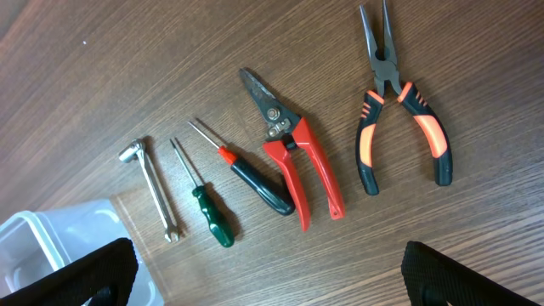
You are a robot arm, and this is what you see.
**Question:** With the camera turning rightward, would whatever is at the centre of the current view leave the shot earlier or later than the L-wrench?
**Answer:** Later

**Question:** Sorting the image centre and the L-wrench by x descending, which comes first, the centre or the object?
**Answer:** The centre

